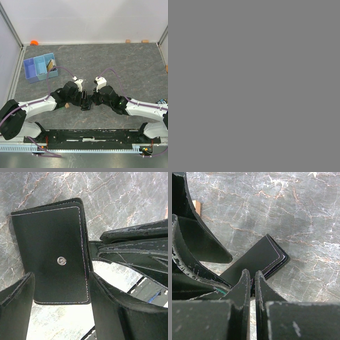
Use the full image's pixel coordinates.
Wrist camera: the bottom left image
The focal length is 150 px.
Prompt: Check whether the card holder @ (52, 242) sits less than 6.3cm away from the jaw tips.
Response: Yes.

